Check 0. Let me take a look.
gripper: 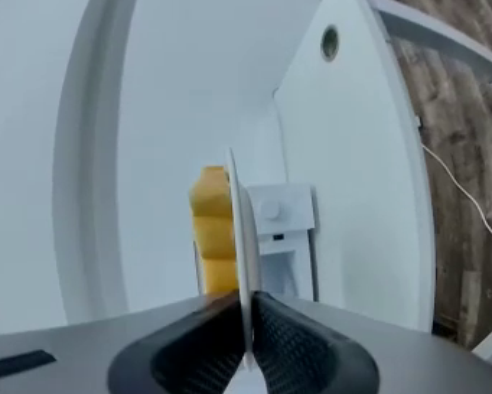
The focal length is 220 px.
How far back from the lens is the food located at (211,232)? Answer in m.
0.107

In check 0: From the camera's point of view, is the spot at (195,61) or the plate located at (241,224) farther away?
spot at (195,61)

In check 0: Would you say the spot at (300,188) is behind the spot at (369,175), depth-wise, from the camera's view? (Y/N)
Y

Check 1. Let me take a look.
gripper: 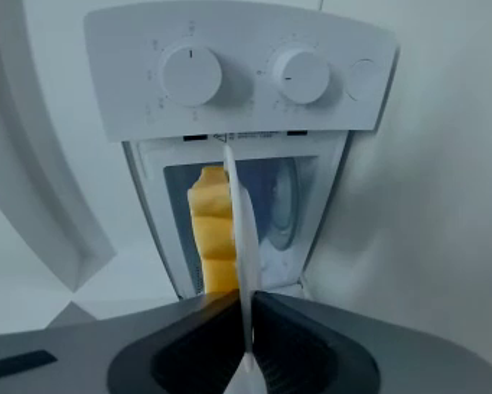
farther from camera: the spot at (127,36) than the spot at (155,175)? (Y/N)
N

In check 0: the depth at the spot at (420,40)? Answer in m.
0.281

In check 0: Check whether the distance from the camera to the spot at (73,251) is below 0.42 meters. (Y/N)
N

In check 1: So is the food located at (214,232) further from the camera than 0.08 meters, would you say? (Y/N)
Y

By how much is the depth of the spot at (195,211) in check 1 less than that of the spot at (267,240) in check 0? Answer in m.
0.329

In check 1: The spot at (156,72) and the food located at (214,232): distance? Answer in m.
0.107

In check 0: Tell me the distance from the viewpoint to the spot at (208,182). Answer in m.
0.110

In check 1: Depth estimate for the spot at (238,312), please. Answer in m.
0.101

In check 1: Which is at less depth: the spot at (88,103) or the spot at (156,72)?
spot at (156,72)

